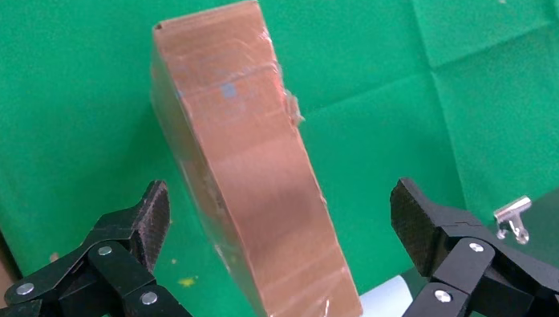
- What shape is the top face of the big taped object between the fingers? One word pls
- Rectangular
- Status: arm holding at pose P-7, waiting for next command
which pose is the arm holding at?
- The arm is holding at pose P-7.
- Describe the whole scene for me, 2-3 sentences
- A long brown cardboard box with clear tape on it lies at an angle on a creased green cloth. Black gripper fingers come in from the lower left and lower right. A silver binder clip is at the right edge, and part of a white object shows at the bottom next to the box.
- the depth at the box at (245,159)?
- 18 cm
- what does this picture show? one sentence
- A long brown cardboard box sits on a green cloth between two black gripper fingers.
- what is distance between the box at (245,159) and the spot at (557,197)
- 73 cm
